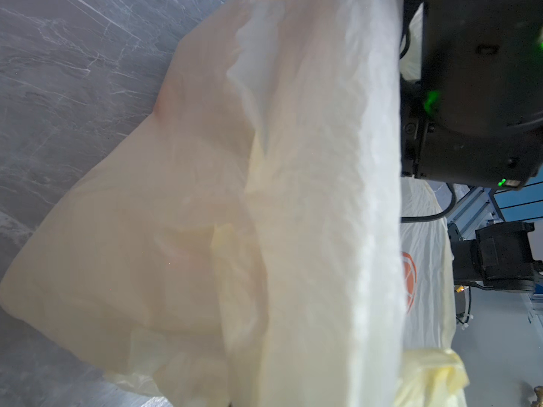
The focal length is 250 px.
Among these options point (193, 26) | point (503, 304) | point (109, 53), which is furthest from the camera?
point (503, 304)

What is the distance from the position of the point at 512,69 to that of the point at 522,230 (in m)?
0.38

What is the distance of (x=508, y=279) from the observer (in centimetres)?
36.1

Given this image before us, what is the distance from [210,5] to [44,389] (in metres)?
0.43

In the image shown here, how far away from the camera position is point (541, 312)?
2.036 feet

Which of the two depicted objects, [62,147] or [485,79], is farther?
[62,147]

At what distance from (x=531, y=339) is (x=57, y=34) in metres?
0.98

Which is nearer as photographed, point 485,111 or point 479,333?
point 485,111

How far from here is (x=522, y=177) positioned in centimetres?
12.7

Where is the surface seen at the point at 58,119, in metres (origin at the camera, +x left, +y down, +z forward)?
(0.197, -0.073, 0.228)

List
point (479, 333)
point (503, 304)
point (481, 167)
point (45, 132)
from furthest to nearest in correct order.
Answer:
point (503, 304) > point (479, 333) > point (45, 132) > point (481, 167)

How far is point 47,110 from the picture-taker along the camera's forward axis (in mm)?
225

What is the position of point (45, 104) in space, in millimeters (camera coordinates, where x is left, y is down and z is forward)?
(208, -86, 226)

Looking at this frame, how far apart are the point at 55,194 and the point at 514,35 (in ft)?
0.97

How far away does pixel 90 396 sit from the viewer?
0.20 m

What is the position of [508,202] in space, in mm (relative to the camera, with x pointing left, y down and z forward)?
(-571, -3, 622)

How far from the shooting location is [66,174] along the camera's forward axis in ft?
0.73

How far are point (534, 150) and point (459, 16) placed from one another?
8.0 centimetres

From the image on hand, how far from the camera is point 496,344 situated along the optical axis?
1.672 feet

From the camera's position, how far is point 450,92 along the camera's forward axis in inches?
3.74

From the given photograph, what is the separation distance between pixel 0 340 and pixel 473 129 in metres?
0.32

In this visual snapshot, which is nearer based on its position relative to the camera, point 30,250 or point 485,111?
point 485,111

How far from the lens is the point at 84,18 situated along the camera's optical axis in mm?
260
